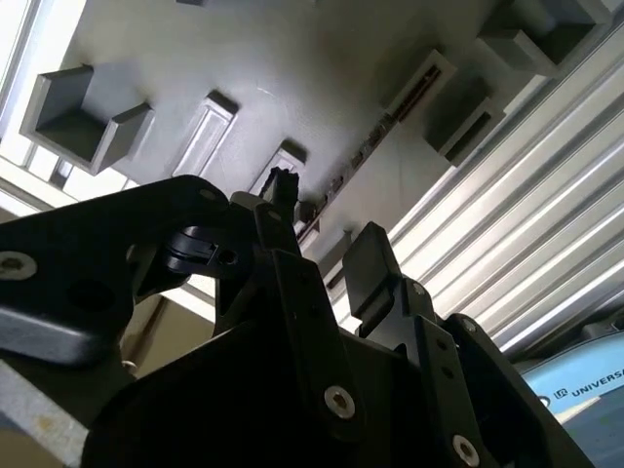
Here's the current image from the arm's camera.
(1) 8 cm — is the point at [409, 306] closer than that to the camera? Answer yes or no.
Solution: No
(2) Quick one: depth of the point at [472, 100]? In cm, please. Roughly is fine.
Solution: Its depth is about 21 cm.
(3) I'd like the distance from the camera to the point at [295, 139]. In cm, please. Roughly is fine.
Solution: It's 22 cm away.
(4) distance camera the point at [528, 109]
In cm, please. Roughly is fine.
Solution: Depth: 22 cm.
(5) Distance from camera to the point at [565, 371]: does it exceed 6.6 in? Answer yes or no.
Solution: Yes
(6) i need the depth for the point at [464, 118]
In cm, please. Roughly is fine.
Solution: 20 cm, roughly.
